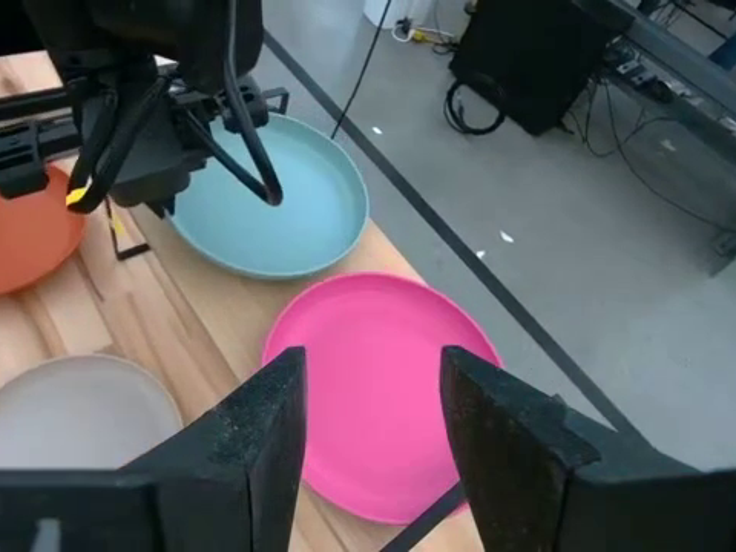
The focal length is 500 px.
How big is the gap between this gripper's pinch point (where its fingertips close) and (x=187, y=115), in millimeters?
253

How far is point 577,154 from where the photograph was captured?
8.521 feet

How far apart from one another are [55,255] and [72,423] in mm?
191

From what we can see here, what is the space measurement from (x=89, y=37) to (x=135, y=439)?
1.155 feet

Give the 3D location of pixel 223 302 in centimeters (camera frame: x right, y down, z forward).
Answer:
(-12.0, 2.2, 40.1)

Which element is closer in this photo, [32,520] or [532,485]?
[32,520]

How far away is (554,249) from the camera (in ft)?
6.989

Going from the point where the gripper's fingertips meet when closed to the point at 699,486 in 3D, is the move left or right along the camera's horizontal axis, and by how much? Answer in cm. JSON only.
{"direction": "right", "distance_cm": 2.5}

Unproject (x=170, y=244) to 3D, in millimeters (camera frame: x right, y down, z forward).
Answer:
(-170, -27, 417)

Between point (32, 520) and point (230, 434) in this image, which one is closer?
point (32, 520)

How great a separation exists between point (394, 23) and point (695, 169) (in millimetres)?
1815

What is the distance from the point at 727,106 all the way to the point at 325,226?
8.432ft

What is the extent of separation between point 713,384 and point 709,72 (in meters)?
1.365

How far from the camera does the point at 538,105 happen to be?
2.470 metres

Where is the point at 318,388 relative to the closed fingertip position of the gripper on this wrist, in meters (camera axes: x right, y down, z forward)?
(-0.042, 0.068, 0.274)

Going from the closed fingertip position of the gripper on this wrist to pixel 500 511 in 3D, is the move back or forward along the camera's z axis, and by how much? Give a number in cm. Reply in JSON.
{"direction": "back", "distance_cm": 3.0}

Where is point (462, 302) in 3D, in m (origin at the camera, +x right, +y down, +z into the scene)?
(0.332, 0.096, 1.805)

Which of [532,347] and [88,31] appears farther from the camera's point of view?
[532,347]

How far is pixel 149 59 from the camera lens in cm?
28.6

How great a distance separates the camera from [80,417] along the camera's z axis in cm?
44.9

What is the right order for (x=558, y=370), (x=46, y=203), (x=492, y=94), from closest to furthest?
(x=46, y=203) → (x=558, y=370) → (x=492, y=94)

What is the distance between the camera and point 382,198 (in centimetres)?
200.2

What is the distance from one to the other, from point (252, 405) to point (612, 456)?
4.9 centimetres

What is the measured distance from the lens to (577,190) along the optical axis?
2.415 metres

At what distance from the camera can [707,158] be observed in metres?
2.835

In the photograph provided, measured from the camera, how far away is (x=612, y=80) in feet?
8.315

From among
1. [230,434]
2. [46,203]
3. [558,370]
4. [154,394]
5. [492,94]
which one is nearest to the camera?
[230,434]
